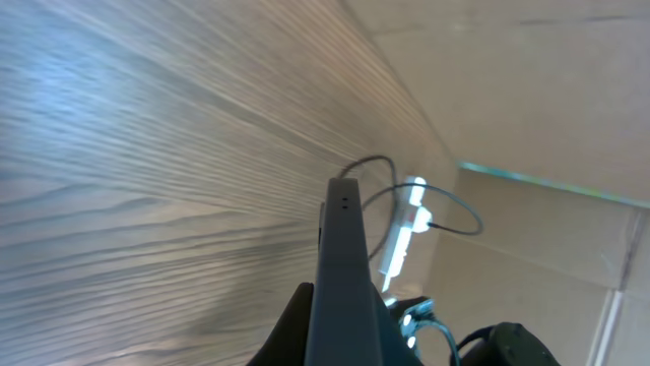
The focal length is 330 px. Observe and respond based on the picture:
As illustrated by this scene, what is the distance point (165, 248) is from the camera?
263 millimetres

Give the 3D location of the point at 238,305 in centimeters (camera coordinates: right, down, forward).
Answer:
(-9.3, 12.9, 34.9)

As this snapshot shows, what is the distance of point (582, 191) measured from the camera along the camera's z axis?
0.85 m

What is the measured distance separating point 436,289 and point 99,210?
38.80 inches

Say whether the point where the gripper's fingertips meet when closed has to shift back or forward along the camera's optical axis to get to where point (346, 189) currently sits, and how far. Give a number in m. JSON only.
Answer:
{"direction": "forward", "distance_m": 0.034}

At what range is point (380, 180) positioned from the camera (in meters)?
0.57

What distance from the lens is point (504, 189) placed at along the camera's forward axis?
969mm

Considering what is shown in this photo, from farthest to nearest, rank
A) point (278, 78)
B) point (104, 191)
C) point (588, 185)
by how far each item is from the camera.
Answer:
point (588, 185)
point (278, 78)
point (104, 191)

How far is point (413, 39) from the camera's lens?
41.9 centimetres

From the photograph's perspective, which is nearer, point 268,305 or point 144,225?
point 144,225

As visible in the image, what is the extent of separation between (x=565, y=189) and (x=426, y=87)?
2.021ft

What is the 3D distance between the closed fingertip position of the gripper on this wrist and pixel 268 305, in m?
0.33

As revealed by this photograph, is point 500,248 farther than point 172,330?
Yes

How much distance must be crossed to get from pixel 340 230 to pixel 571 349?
1020mm

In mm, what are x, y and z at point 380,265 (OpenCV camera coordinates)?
(109, 165, 664)

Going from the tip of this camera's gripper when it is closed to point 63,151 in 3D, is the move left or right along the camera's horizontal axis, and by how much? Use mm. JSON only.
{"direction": "left", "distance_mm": 155}

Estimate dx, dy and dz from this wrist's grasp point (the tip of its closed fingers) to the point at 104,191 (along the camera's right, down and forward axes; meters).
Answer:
(-0.146, -0.028, 0.122)

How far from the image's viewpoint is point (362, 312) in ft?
0.24

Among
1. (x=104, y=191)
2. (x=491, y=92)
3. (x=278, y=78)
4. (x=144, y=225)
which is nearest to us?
(x=104, y=191)

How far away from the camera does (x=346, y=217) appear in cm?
11.0

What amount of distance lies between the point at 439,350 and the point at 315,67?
0.93 m

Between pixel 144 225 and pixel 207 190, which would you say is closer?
pixel 144 225

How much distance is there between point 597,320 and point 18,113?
3.626 feet

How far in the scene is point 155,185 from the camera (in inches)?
9.65

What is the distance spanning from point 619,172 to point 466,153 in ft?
1.01

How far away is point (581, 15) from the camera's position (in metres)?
0.30

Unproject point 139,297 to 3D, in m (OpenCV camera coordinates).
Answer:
(-0.145, 0.089, 0.255)
